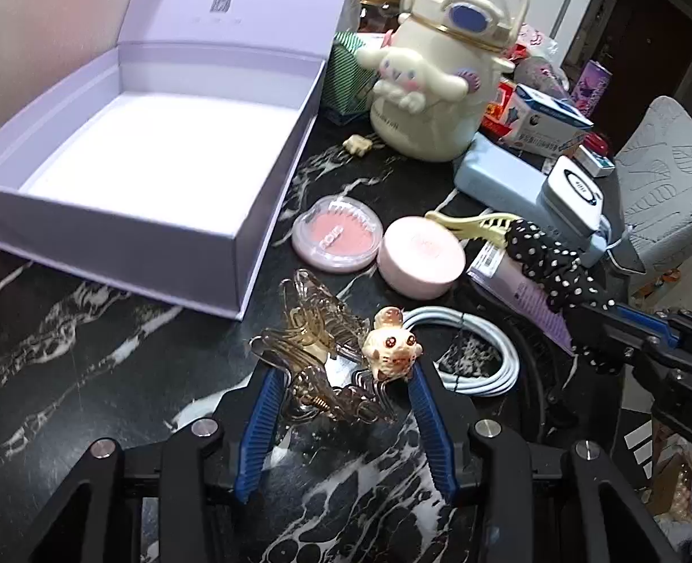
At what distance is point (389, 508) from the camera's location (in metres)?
0.131

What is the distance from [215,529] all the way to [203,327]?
12.3 centimetres

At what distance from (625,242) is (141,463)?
17.36 inches

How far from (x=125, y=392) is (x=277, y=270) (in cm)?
10.5

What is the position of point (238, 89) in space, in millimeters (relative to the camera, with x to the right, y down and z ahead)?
(-101, -179, 281)

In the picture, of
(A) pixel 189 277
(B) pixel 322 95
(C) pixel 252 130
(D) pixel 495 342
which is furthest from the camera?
(B) pixel 322 95

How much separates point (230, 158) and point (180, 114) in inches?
3.54

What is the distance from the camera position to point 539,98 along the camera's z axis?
0.319m

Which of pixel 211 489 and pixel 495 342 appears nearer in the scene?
pixel 211 489

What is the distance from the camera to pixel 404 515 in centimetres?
12.9

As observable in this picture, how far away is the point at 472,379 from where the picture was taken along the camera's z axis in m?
0.164

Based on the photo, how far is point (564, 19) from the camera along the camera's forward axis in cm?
53.7

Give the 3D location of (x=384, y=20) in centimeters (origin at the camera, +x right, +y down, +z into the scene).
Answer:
(5.5, -36.2, 38.7)

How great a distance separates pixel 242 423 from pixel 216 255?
74 mm

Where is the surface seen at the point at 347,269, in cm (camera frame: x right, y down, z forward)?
(0.1, -0.7, 20.0)

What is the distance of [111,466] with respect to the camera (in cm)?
5.9

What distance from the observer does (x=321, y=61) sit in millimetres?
258

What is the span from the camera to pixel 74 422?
117mm

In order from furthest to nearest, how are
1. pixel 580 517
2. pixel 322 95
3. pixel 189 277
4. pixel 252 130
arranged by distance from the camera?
pixel 322 95 > pixel 252 130 > pixel 189 277 > pixel 580 517

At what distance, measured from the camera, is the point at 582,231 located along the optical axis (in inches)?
8.97

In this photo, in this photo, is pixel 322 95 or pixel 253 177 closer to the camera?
pixel 253 177

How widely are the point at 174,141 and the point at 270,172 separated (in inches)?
5.60

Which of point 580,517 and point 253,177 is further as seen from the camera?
point 253,177
